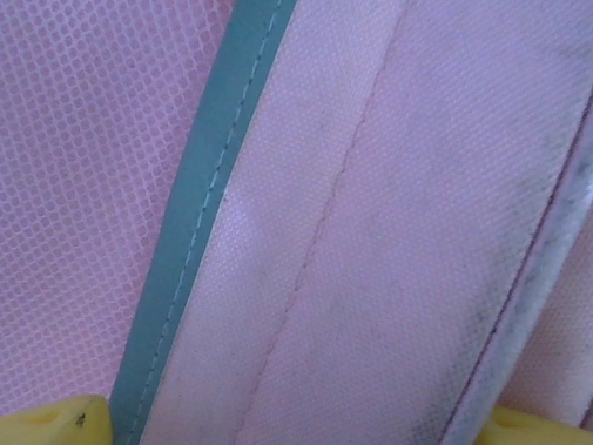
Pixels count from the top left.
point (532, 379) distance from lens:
3 inches
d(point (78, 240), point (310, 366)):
2 inches
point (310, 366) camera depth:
3 inches
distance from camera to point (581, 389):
3 inches
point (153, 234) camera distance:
4 inches
